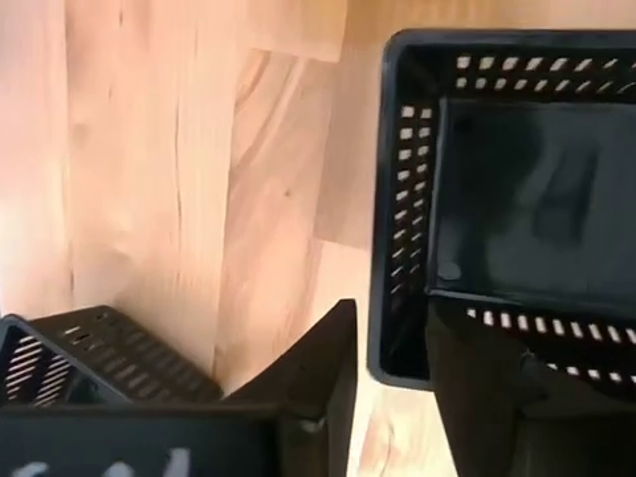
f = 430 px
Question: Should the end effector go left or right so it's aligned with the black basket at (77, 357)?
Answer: Left

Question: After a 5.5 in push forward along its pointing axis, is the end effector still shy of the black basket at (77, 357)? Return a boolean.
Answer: False

